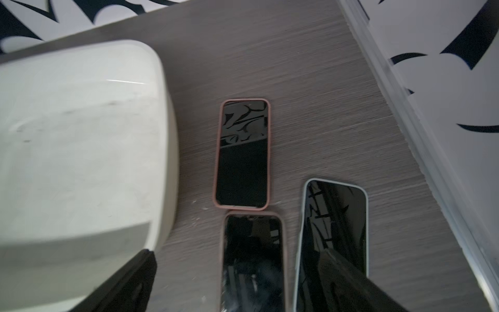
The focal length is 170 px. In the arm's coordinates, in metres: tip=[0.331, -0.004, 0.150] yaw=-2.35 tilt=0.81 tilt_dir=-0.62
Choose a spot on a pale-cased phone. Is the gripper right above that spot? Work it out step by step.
Pale-cased phone: pixel (334, 229)
Where the gripper would land: (261, 236)
Gap right in the picture ≈ 0.088 m
Gap up in the picture ≈ 0.009 m
Picture right, in the arm's axes = (cos(yaw), sin(yaw)) = (cos(-2.35), sin(-2.35)) = (-0.703, -0.711)
Picture up, in the arm's axes = (-sin(yaw), cos(yaw)) = (0.711, -0.703)
Move = gap right × picture right + gap up × picture up = 0.088 × (-0.703, -0.711) + 0.009 × (0.711, -0.703) = (-0.055, -0.069) m
Target = tip + move = (0.331, -0.004) + (-0.055, -0.069) = (0.276, -0.073) m
Length of the move = √((-0.055)² + (-0.069)²) = 0.088 m
Lined up (within 0.02 m)? 0.088 ≥ 0.02, so no
